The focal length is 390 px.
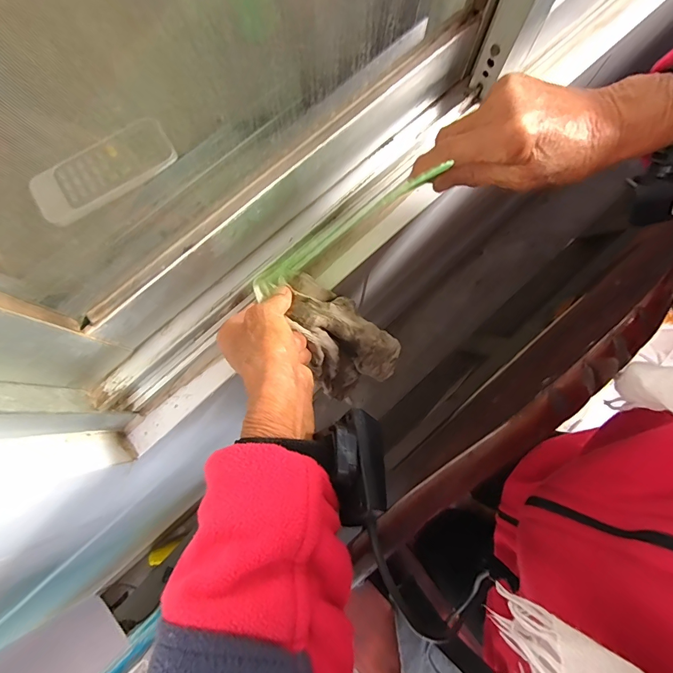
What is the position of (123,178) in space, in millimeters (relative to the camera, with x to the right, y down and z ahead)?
(-200, -149, 365)

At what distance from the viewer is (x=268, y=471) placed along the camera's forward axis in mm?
213

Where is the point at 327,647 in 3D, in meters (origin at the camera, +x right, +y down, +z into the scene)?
(-0.004, 0.156, 0.194)

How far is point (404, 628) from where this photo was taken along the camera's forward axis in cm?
61.3

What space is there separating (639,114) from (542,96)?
0.059 m

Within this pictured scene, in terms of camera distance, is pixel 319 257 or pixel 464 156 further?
pixel 319 257

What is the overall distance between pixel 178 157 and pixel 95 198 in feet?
0.280

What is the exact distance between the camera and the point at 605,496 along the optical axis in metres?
0.257

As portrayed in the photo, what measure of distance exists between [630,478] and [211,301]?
346mm

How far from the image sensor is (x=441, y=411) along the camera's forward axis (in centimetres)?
93.8

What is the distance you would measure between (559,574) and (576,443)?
0.850ft

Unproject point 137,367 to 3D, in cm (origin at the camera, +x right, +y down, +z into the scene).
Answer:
(-17.6, 2.7, 34.4)

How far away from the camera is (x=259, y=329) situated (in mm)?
273

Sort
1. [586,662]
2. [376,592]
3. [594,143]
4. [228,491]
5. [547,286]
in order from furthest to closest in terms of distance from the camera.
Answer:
[547,286] > [376,592] > [594,143] > [228,491] > [586,662]

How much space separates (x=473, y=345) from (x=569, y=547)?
0.870 m

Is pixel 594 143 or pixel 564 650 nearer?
pixel 564 650

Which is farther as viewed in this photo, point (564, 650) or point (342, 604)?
point (342, 604)

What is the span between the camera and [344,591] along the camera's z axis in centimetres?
22.1

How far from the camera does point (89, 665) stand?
0.345 meters

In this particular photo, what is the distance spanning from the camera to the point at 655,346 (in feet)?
2.820

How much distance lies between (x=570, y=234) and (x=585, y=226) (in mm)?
49

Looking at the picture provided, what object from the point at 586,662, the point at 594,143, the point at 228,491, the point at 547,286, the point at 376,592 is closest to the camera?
the point at 586,662

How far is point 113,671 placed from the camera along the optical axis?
0.424m
